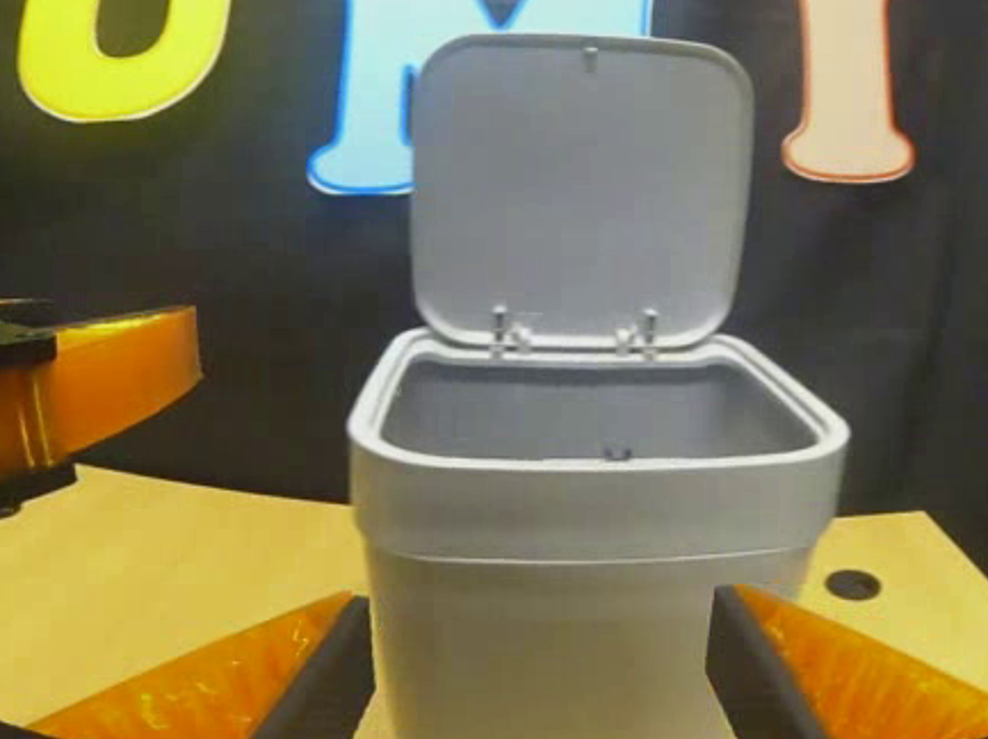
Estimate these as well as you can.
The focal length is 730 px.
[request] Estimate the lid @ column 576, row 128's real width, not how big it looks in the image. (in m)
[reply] ~0.197 meters
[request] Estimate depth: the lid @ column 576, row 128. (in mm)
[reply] ~398 millimeters
